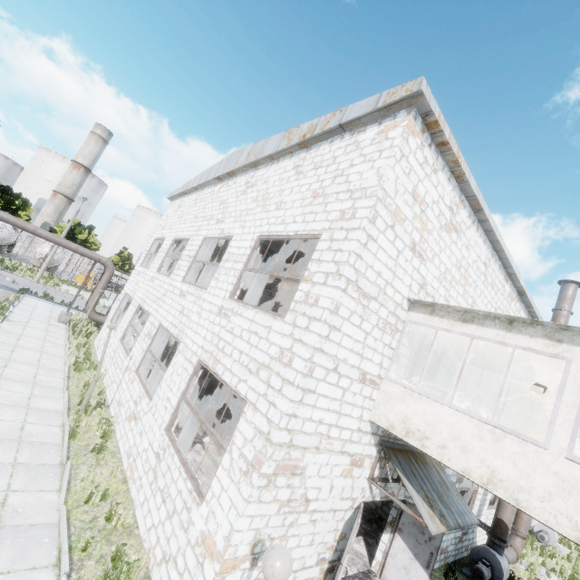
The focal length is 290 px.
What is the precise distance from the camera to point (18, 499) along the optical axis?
6.20 meters

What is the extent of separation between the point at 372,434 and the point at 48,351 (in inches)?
631

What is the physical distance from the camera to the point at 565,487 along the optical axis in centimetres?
427

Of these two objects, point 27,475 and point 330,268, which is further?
point 27,475

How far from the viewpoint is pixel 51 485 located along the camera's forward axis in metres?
6.92

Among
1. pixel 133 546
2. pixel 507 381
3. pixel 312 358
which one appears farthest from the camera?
pixel 507 381

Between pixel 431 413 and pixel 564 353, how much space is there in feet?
8.09

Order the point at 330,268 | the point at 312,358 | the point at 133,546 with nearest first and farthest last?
the point at 312,358 → the point at 330,268 → the point at 133,546

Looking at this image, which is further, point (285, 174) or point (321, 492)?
point (285, 174)

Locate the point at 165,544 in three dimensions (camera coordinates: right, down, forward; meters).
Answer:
(-2.55, 5.20, 5.94)

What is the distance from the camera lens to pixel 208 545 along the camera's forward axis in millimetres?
5121

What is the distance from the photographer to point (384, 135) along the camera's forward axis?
649 centimetres

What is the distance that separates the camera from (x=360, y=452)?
6.74 metres

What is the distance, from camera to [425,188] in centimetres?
688

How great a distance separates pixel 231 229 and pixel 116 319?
13769mm

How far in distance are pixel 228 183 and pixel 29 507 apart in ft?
39.3

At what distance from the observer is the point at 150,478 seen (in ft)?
24.1

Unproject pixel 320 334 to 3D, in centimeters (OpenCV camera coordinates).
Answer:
(57, 84, 543)

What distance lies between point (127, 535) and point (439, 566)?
1140 cm

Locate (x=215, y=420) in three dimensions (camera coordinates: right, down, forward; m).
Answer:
(-3.66, 6.36, 14.19)

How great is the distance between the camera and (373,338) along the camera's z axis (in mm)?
6457

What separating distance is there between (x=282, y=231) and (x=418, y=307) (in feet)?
13.1

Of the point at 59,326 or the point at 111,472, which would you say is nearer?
the point at 111,472
